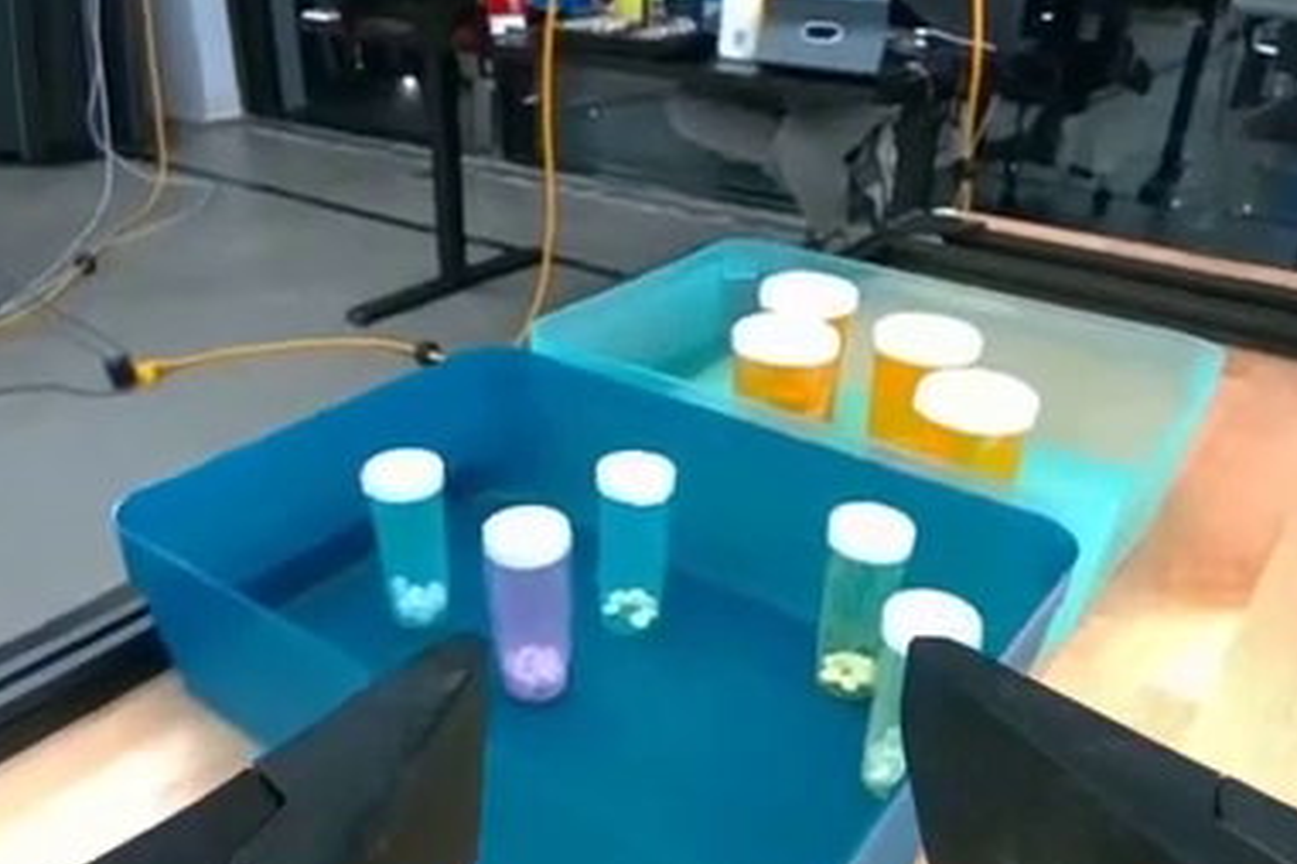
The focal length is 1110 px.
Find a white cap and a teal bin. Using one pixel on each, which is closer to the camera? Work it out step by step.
White cap: pixel (872, 531), depth ≈ 35.1 cm
Teal bin: pixel (1121, 373), depth ≈ 50.4 cm
Depths: 35.1 < 50.4
Answer: white cap
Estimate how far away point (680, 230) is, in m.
3.828
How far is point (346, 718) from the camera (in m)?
0.085
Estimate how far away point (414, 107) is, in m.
4.983
